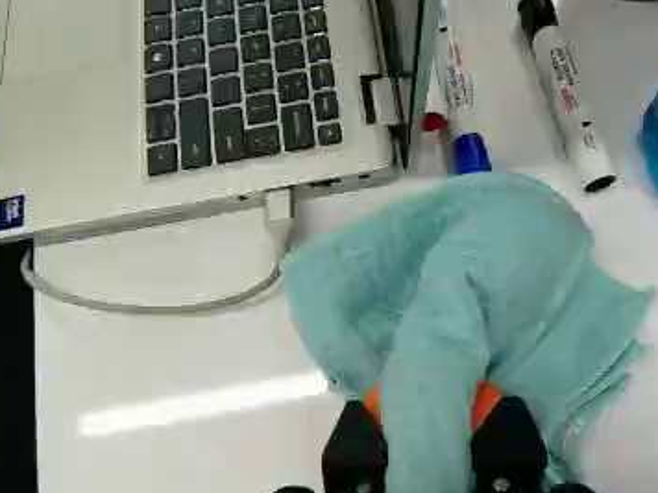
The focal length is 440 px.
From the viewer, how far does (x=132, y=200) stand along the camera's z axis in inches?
10.25

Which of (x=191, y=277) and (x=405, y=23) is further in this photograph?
(x=191, y=277)

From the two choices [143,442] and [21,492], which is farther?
[21,492]

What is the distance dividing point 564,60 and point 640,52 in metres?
0.05

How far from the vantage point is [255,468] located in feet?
0.68

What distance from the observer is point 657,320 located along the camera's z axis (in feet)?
0.59

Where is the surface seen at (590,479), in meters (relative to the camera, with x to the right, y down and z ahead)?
(0.114, 0.103, 0.165)

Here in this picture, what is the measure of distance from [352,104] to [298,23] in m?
0.06

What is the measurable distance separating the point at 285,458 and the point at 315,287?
0.09m

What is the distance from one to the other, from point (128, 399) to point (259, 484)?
0.08 meters

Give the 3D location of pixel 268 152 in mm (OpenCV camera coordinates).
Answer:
(-28, -47, 248)

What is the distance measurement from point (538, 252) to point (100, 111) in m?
0.25

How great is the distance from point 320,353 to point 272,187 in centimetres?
10.3

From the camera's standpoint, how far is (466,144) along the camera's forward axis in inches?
8.74

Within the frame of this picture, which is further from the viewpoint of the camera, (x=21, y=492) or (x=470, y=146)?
(x=21, y=492)

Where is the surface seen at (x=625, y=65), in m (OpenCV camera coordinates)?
(0.163, -0.102, 0.230)

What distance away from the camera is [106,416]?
0.24 metres

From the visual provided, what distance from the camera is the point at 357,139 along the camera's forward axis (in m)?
0.24

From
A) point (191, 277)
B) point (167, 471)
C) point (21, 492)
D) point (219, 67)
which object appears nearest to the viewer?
point (167, 471)

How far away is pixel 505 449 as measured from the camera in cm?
10.6

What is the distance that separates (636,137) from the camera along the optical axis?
21.4 centimetres

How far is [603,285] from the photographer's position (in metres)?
0.17

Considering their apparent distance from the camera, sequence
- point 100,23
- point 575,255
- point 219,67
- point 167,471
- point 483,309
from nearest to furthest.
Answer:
point 483,309
point 575,255
point 167,471
point 219,67
point 100,23
